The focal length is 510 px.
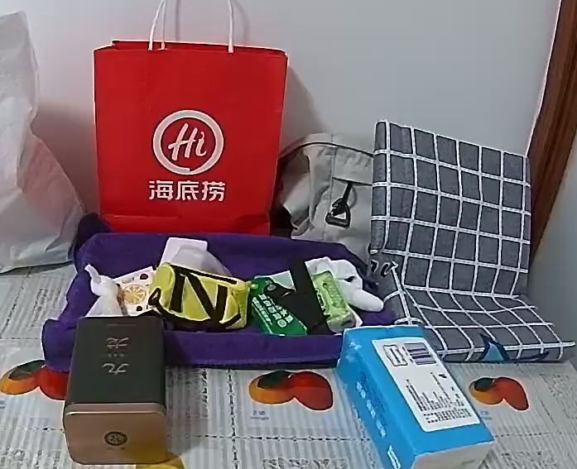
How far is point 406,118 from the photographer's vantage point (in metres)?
0.792

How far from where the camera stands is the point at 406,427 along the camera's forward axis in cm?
38.2

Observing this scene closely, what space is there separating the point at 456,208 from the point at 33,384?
1.831ft

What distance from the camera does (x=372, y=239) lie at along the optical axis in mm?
637

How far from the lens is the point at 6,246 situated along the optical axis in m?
0.543

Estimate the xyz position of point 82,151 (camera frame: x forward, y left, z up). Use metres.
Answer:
(0.700, 0.292, 0.133)

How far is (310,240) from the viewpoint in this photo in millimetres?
700

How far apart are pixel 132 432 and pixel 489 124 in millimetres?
751

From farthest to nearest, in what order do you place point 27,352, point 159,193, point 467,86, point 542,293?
point 542,293
point 467,86
point 159,193
point 27,352

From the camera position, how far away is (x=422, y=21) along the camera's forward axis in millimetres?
725

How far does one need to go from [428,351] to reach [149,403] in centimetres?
27.1

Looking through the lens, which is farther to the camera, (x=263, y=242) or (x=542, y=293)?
(x=542, y=293)

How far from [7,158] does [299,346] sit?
36.9 centimetres

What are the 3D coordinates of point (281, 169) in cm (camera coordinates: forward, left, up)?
(74.8, 0.9, 9.6)

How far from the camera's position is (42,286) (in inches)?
22.17

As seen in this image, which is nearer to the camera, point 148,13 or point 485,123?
point 148,13

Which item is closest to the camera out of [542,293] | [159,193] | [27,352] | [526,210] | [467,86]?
[27,352]

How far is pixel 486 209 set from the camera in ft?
2.262

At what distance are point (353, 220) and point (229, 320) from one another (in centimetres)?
24.9

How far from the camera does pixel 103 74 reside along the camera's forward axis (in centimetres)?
55.8

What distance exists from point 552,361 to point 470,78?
456 millimetres

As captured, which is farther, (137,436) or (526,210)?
(526,210)

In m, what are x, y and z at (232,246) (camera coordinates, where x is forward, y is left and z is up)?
(0.656, 0.072, -0.015)
